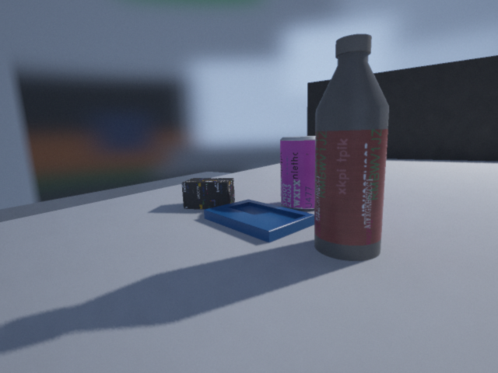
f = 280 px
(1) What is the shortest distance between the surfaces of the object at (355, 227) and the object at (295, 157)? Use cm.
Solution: About 10 centimetres
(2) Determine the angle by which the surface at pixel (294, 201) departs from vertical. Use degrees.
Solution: About 0°
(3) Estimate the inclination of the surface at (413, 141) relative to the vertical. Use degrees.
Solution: About 0°
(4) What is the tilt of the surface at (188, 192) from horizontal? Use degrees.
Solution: About 90°
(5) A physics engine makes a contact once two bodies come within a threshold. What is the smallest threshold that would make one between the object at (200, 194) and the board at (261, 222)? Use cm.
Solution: About 1 centimetre
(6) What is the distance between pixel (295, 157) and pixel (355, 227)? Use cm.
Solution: About 18 centimetres
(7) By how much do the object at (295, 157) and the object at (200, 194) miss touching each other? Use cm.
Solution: About 8 centimetres
